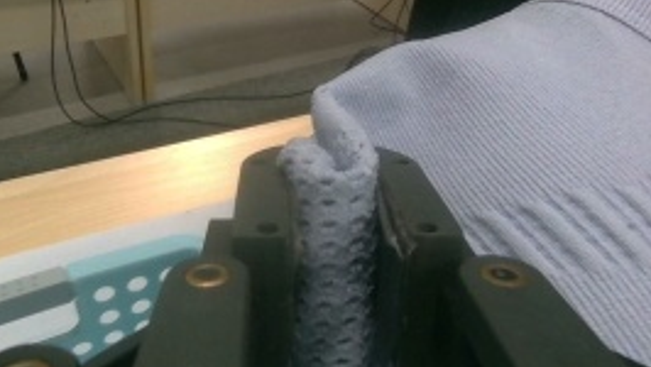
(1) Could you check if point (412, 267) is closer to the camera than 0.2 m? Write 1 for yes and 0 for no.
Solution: 1
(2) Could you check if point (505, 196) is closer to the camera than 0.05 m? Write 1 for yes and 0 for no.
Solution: 0
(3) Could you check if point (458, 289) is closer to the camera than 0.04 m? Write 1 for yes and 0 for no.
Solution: 0
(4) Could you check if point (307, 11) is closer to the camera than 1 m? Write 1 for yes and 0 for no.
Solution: 0
